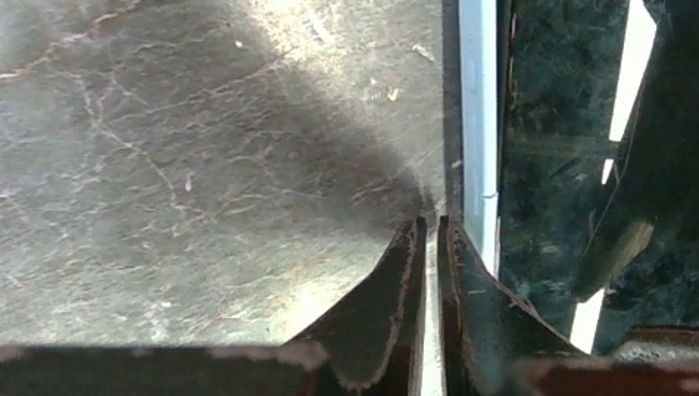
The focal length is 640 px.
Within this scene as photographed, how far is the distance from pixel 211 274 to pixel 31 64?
0.05 meters

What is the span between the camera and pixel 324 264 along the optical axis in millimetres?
149

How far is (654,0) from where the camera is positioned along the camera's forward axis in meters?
0.12

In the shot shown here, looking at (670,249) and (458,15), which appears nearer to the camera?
(458,15)

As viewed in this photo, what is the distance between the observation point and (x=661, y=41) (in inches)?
5.13

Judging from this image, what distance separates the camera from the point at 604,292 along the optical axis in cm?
16.5

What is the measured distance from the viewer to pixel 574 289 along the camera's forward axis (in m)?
0.16

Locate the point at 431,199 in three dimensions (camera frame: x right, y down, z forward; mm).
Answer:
(20, 0, 151)

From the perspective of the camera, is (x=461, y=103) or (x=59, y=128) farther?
(x=461, y=103)

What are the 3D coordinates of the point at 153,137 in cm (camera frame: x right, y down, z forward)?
(-3.5, -1.1, 12.0)

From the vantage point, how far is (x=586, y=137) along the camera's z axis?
0.14m

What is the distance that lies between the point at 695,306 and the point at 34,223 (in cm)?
16.5

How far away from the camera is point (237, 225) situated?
13.6cm

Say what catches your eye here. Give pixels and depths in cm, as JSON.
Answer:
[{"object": "pale blue phone case", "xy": [476, 81], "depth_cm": 13.2}]

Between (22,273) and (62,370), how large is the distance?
0.323 feet

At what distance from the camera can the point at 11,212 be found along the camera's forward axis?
0.388ft

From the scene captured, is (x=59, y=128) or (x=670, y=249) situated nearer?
(x=59, y=128)

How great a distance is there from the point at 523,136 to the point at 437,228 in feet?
0.10
